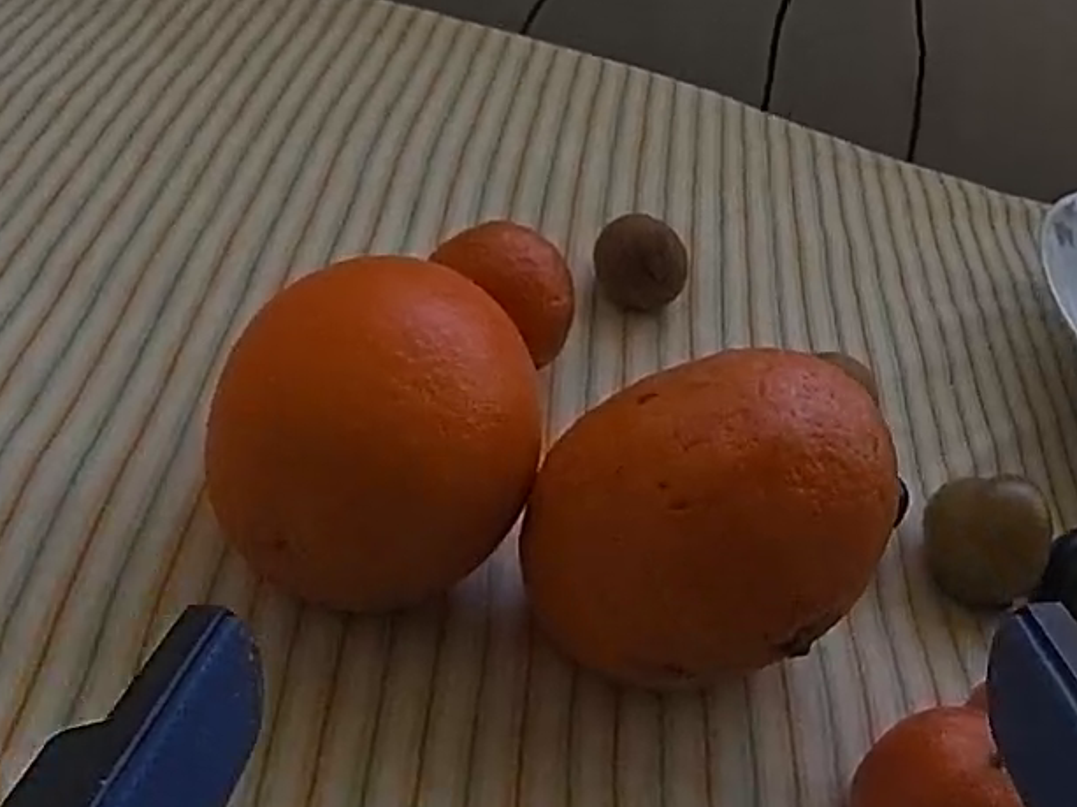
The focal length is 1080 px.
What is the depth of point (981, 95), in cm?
58.0
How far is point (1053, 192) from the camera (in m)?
0.615
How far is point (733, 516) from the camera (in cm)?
17.3
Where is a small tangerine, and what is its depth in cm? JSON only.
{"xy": [940, 793], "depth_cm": 17.6}
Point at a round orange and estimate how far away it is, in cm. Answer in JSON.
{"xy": [373, 456], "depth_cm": 17.5}
